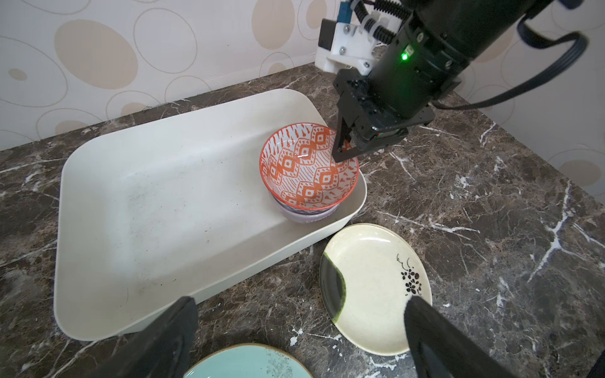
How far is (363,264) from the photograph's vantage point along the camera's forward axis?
30.8 centimetres

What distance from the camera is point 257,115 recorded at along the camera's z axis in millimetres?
401

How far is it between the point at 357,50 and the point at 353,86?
6.2cm

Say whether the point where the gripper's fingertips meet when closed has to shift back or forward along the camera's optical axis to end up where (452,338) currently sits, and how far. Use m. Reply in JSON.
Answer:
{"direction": "back", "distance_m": 0.025}

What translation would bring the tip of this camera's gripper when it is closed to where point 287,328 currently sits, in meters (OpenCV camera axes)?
(-0.017, 0.117, 0.178)

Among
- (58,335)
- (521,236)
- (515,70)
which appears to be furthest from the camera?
(515,70)

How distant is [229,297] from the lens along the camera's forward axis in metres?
0.285

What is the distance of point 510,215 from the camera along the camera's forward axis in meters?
0.376

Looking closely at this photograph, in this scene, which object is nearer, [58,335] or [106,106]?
[58,335]

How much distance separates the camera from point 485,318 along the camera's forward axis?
292mm

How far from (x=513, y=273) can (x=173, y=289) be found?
49.6 cm

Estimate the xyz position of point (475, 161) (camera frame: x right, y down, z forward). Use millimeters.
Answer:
(355, -51, 433)

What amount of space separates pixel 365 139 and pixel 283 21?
17.27 inches

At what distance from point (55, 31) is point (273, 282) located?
18.99 inches

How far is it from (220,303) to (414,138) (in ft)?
1.506

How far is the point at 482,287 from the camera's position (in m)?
0.312

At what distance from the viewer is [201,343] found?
0.849 feet

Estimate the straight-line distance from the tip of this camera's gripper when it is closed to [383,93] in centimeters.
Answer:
17.3

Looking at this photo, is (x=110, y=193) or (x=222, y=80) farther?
(x=222, y=80)

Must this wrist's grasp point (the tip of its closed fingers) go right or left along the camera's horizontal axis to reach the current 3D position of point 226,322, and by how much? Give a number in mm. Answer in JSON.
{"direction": "left", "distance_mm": 94}

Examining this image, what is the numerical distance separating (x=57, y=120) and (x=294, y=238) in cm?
48.9

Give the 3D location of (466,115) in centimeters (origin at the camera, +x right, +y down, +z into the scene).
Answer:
(39.0, -16.0, 50.2)

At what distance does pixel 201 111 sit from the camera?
1.131 feet

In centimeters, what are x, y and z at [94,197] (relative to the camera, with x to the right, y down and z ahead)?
(-30.3, 1.3, 31.2)

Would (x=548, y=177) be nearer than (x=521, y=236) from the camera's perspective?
No

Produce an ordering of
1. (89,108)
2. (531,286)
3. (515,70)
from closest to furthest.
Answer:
(531,286), (89,108), (515,70)

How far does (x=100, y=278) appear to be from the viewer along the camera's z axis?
26.6cm
